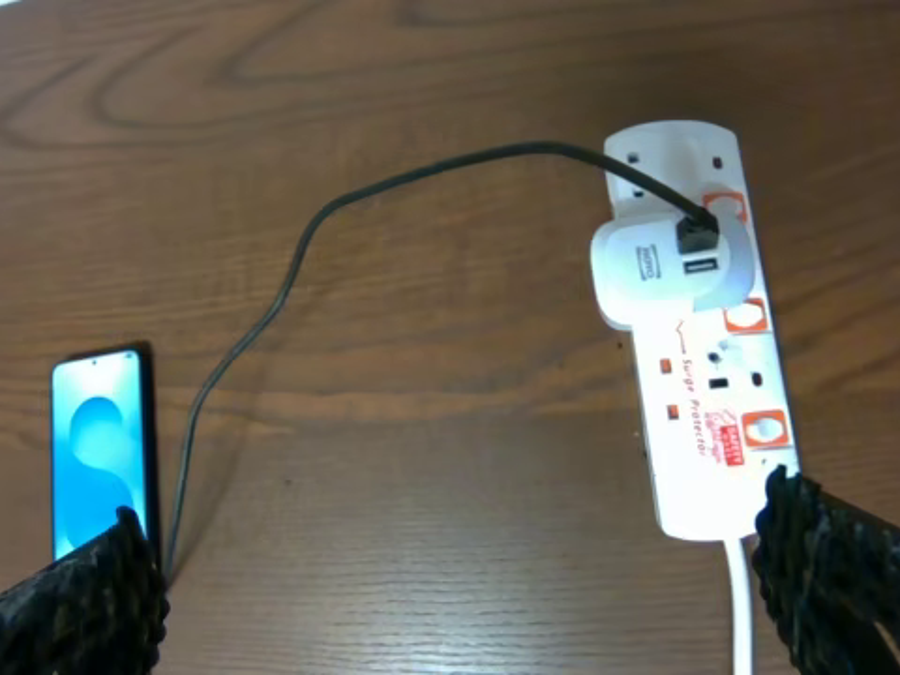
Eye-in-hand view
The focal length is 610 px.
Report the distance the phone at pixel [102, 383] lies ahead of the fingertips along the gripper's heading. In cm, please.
27.2cm or so.
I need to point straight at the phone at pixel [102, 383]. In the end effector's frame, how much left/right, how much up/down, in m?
It's 0.220m left and 0.121m down.
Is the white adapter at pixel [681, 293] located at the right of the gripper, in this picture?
yes
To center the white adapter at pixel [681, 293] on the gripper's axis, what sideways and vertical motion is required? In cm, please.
Go 10.6cm right and 2.2cm down.
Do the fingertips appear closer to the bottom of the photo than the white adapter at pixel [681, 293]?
Yes.
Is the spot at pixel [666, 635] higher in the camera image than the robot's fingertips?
No.
